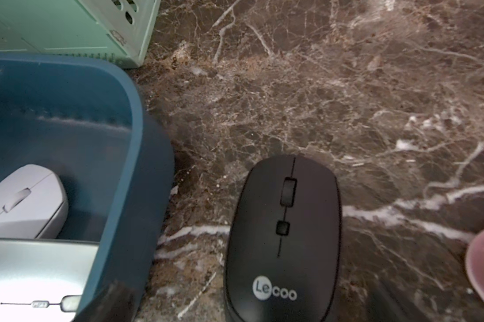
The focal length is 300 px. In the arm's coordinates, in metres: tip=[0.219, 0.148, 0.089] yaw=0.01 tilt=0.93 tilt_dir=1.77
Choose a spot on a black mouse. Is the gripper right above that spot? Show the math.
Black mouse: at (284, 247)
Going straight down, the gripper lands at: (271, 294)
Offset right in the picture ≈ 0.007 m
Offset up in the picture ≈ 0.019 m
Picture right, in the arm's axes = (cos(yaw), sin(yaw)) = (cos(0.01), sin(0.01)) = (1.000, 0.010)
Picture up, in the arm's axes = (-sin(yaw), cos(yaw)) = (-0.010, 1.000)
Move = offset right × picture right + offset up × picture up = 0.007 × (1.000, 0.010) + 0.019 × (-0.010, 1.000) = (0.007, 0.019) m
Goal = tip + move = (0.219, 0.148) + (0.007, 0.019) = (0.226, 0.167) m
Distance to move = √(0.007² + 0.019²) = 0.02025 m
Lined up (within 0.02 m)? 0.02025 ≥ 0.02, so no
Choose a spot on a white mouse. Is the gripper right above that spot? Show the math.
White mouse: at (22, 210)
Going straight down, the gripper lands at: (271, 294)
Offset right in the picture ≈ -0.160 m
Offset up in the picture ≈ 0.042 m
Picture right, in the arm's axes = (cos(yaw), sin(yaw)) = (cos(0.01), sin(0.01)) = (1.000, 0.010)
Picture up, in the arm's axes = (-sin(yaw), cos(yaw)) = (-0.010, 1.000)
Move = offset right × picture right + offset up × picture up = -0.160 × (1.000, 0.010) + 0.042 × (-0.010, 1.000) = (-0.160, 0.040) m
Goal = tip + move = (0.219, 0.148) + (-0.160, 0.040) = (0.059, 0.188) m
Distance to move = √((-0.160)² + 0.040²) = 0.165 m
Lined up (within 0.02 m)? 0.165 ≥ 0.02, so no
